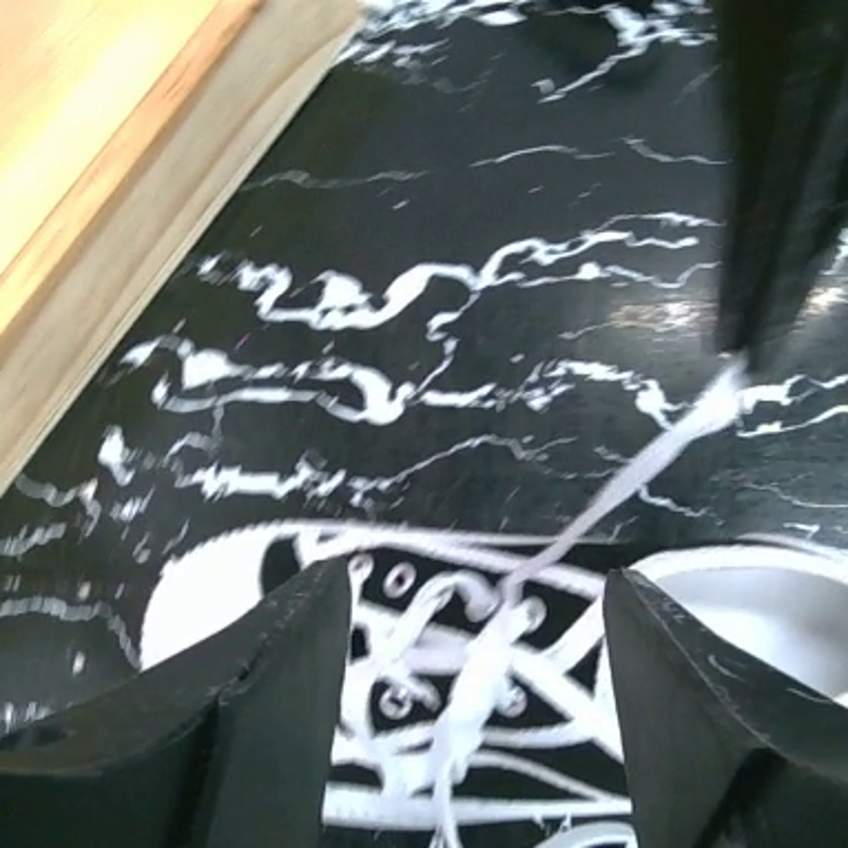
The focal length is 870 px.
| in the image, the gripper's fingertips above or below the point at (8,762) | above |
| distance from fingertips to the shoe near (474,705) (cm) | 8 |
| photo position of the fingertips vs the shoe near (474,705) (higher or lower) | higher |
